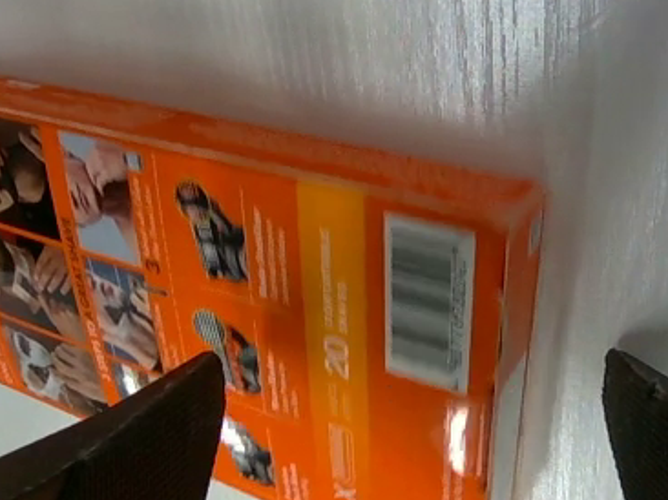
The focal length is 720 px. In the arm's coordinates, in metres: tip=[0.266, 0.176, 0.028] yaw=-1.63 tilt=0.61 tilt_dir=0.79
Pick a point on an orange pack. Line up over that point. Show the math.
Orange pack: at (126, 236)
Going straight down, the gripper lands at: (409, 369)
Gap right in the image ~ -0.071 m
Gap up in the image ~ 0.018 m
Image right, in the arm's axes = (cos(yaw), sin(yaw)) = (cos(-1.63), sin(-1.63)) = (-0.059, -0.998)
Image up, in the arm's axes = (-sin(yaw), cos(yaw)) = (0.998, -0.059)
Move = gap right * image right + gap up * image up = -0.071 * (-0.059, -0.998) + 0.018 * (0.998, -0.059) = (0.022, 0.070) m
New position = tip + move = (0.266, 0.176) + (0.022, 0.070) = (0.288, 0.246) m
Length of the move = sqrt(0.022**2 + 0.070**2) = 0.073 m
Lined up already (within 0.02 m)? 0.073 >= 0.02, so no
